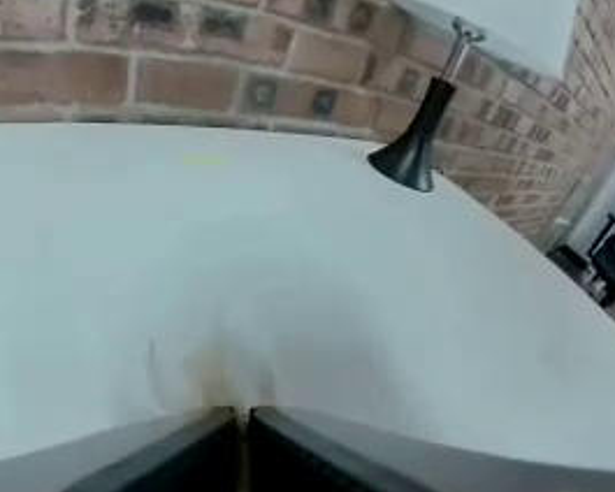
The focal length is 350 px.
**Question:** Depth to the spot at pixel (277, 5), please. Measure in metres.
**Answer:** It's roughly 0.338 metres from the lens.

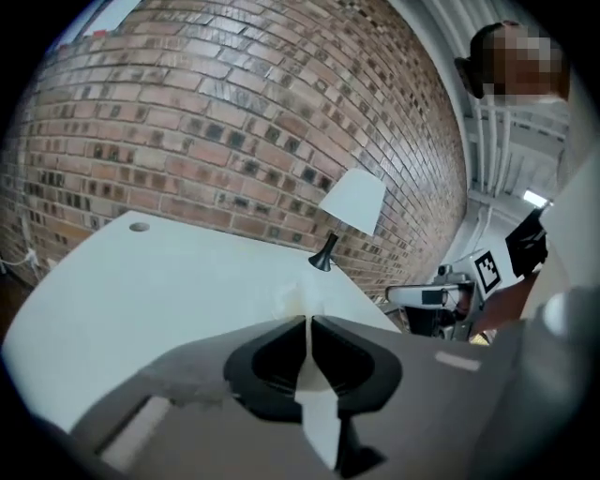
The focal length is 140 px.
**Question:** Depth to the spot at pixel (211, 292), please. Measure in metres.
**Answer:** It's roughly 0.225 metres from the lens.

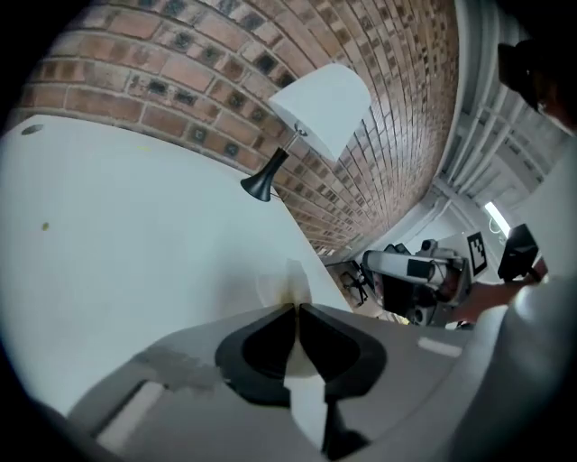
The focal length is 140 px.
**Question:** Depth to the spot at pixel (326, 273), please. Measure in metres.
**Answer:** It's roughly 0.320 metres from the lens.

